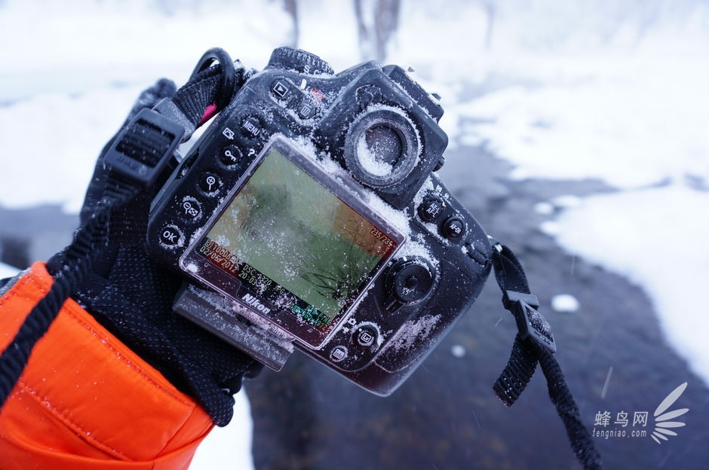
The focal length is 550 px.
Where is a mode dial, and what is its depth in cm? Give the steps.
Position in the image: (299, 61)
Endpoints: (271, 55), (334, 71)
Apparent span = √((334 − 271)² + (71 − 55)²) = 65 px
Real span ≈ 3.0 cm
Distance = focal length × real span ÷ apparent span = 550 × 3.0 ÷ 65 = 25.4 cm
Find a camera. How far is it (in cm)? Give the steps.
Position in the image: (321, 222)
Endpoints: (228, 105), (427, 352)
Apparent span = √((427 − 228)² + (352 − 105)²) = 317 px
Real span ≈ 14.1 cm
Distance = focal length × real span ÷ apparent span = 550 × 14.1 ÷ 317 = 24.5 cm
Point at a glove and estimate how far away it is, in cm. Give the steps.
Position in the image: (150, 296)
Endpoints: (96, 163), (216, 422)
Apparent span = √((216 − 96)² + (422 − 163)²) = 285 px
Real span ≈ 13.2 cm
Distance = focal length × real span ÷ apparent span = 550 × 13.2 ÷ 285 = 25.5 cm
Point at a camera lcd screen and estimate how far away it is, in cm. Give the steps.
Position in the image: (297, 245)
Endpoints: (241, 185), (353, 303)
Apparent span = √((353 − 241)² + (303 − 185)²) = 163 px
Real span ≈ 7.2 cm
Distance = focal length × real span ÷ apparent span = 550 × 7.2 ÷ 163 = 24.3 cm
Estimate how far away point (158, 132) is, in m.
0.210
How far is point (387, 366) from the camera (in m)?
0.283
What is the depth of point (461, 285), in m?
0.282
